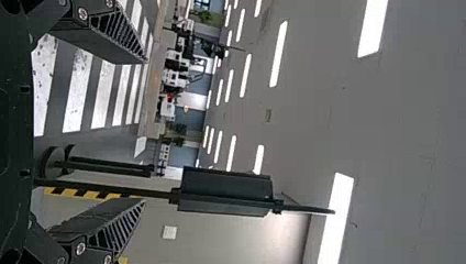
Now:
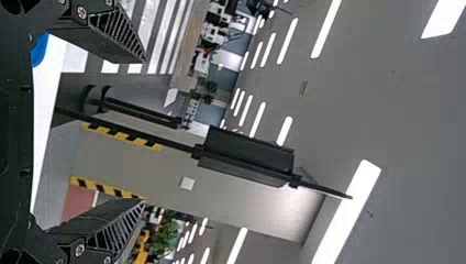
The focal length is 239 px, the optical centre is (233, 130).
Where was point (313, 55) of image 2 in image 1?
[271, 84]
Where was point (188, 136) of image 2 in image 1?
[163, 182]
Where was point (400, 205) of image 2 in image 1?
[379, 209]
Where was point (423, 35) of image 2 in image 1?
[359, 55]
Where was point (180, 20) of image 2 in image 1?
[140, 69]
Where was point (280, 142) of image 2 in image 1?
[257, 171]
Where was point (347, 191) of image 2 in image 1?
[330, 206]
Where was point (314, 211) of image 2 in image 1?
[304, 234]
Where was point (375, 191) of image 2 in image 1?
[354, 201]
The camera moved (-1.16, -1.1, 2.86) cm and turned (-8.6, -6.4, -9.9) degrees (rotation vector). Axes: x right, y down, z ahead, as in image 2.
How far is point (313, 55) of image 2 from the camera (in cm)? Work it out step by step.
Match in image 1: (271, 84)
Lens distortion: small
Corrected for the turn = (271, 84) rotated by (8.6, 6.4, 9.9) degrees = (312, 54)
Shift in x = 312 − 313 = -1 px, too small to triangulate
Depth by eye ≈ 424.9 cm
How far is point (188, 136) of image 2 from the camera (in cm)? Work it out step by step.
Match in image 1: (163, 182)
Lens distortion: small
Corrected for the turn = (163, 182) rotated by (8.6, 6.4, 9.9) degrees = (188, 135)
Shift in y = 135 − 136 = -1 px, too small to triangulate
Depth by eye ≈ 261.1 cm
